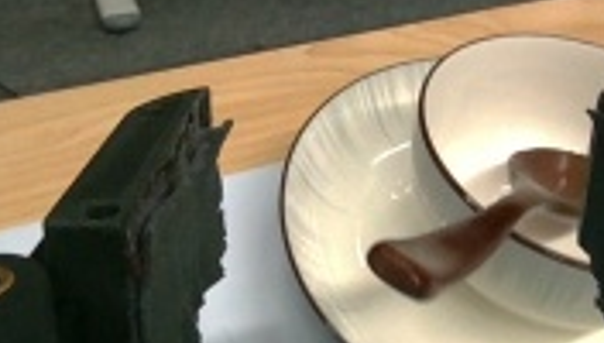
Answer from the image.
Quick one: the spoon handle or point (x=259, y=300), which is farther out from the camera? point (x=259, y=300)
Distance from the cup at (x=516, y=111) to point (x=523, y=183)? approximately 1.2 inches
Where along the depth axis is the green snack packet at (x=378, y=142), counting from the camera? not in the image
